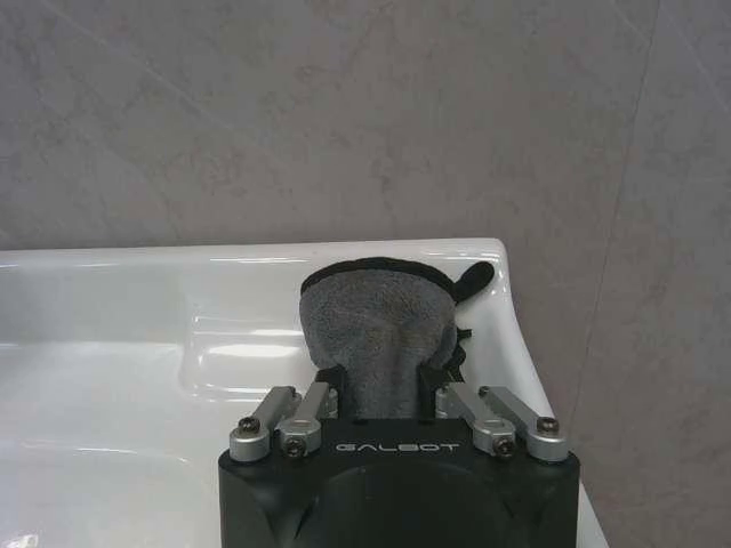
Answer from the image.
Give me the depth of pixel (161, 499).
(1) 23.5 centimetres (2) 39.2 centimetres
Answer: (1) 23.5 centimetres
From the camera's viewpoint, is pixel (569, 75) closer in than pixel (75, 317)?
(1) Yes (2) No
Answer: (1) Yes
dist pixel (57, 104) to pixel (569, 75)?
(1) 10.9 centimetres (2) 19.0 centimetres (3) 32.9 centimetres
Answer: (3) 32.9 centimetres
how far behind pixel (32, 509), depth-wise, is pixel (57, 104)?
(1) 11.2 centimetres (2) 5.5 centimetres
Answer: (2) 5.5 centimetres
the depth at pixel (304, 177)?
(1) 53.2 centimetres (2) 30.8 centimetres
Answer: (2) 30.8 centimetres
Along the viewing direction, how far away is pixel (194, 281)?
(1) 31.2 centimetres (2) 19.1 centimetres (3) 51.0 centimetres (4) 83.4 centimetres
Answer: (1) 31.2 centimetres
